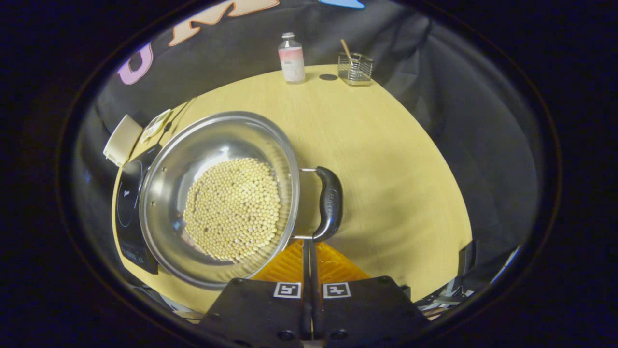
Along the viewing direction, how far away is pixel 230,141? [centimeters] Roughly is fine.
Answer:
24 cm
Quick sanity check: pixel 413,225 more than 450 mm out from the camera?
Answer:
no
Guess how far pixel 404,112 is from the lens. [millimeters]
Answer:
298 mm
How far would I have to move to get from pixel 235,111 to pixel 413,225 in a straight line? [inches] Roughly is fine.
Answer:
13 in
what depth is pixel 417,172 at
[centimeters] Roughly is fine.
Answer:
22 cm
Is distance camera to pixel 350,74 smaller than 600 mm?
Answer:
yes
